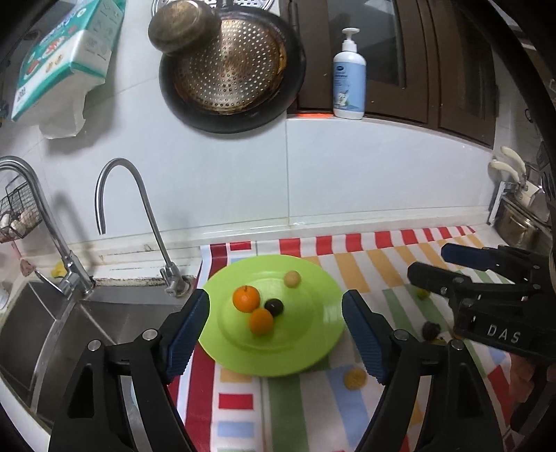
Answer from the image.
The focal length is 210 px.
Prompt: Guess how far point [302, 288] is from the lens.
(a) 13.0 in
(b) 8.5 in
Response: a

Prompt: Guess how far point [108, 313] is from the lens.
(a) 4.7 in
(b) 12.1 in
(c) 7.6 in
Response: b

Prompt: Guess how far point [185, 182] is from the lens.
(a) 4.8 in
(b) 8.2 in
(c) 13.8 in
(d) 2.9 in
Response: c

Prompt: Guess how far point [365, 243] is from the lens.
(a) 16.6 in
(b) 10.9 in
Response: a

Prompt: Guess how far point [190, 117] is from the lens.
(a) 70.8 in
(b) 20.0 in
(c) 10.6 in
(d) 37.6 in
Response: c

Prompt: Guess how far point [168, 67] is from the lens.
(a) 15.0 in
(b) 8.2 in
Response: b

